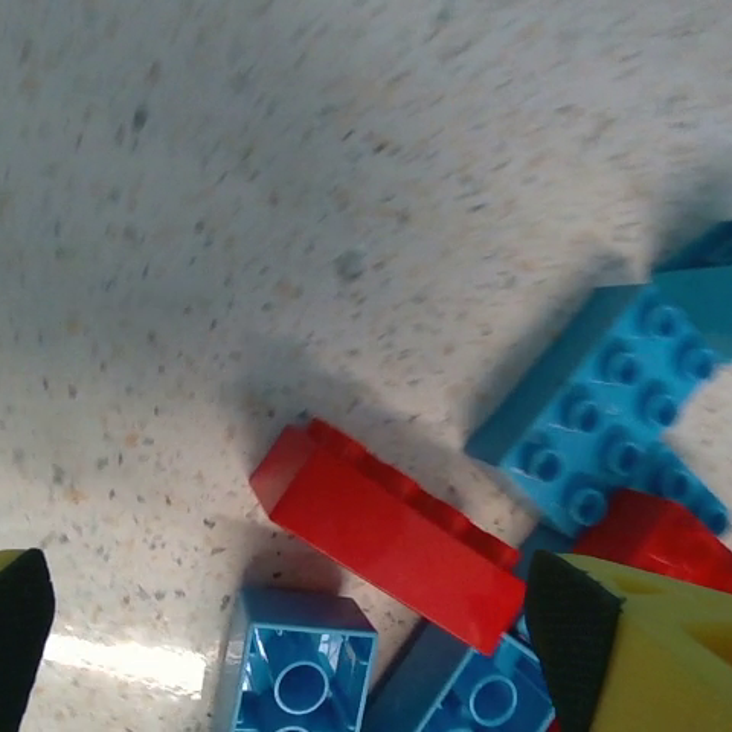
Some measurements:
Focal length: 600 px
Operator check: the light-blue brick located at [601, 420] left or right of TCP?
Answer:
right
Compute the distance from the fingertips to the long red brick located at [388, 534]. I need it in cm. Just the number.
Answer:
4.3
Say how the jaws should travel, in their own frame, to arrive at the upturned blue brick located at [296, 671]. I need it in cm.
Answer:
right: 0.2, down: 5.5, forward: 2.4
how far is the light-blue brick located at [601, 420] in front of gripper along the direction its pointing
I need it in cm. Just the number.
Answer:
6.0
